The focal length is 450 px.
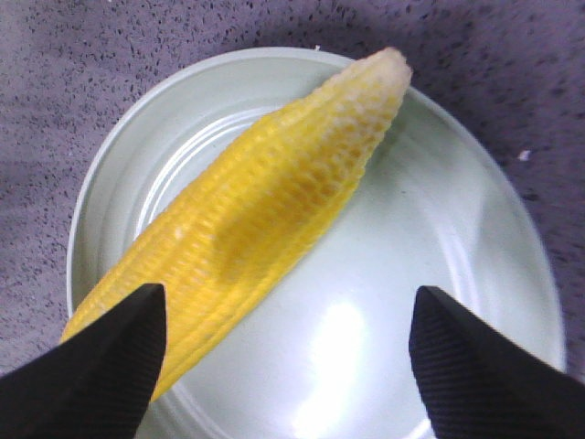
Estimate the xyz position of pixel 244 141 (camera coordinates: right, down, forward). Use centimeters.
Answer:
(-1.4, -1.8, 13.6)

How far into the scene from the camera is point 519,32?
137mm

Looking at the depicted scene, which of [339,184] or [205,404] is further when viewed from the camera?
[205,404]

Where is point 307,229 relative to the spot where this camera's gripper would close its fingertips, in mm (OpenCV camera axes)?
(5, -22, 12)

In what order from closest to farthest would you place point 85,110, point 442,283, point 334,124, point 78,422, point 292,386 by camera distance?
point 78,422
point 334,124
point 442,283
point 292,386
point 85,110

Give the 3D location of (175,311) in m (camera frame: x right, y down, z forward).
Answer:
(-0.037, 0.034, 0.143)

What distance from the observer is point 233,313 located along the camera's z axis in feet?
0.475

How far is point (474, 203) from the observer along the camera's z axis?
5.14 inches

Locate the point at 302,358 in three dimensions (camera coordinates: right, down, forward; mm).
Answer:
(4, 60, 174)

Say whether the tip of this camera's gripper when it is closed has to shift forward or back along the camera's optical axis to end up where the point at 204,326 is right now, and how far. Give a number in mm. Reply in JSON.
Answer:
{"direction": "forward", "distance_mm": 25}

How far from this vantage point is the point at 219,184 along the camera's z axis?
0.136 m

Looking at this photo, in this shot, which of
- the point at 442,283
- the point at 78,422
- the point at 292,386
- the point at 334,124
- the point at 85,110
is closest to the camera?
the point at 78,422

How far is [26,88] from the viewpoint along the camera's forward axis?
0.818 feet

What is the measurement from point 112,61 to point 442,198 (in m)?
0.167

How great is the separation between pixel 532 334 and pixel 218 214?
0.094m

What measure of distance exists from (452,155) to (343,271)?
0.191ft

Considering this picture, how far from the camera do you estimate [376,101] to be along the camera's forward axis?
118 millimetres

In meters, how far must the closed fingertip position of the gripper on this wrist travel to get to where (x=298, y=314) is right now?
0.055

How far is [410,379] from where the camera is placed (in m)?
0.155

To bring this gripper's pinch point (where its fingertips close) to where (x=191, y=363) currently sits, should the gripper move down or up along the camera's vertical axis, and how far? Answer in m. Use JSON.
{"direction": "down", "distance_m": 0.026}

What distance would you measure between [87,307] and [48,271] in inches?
4.08

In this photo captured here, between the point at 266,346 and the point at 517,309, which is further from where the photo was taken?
the point at 266,346

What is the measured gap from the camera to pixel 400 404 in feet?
0.515

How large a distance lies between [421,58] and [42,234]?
0.216m

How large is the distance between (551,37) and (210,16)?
0.126m

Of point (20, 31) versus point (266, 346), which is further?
point (20, 31)

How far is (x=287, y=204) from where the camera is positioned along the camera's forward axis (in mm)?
128
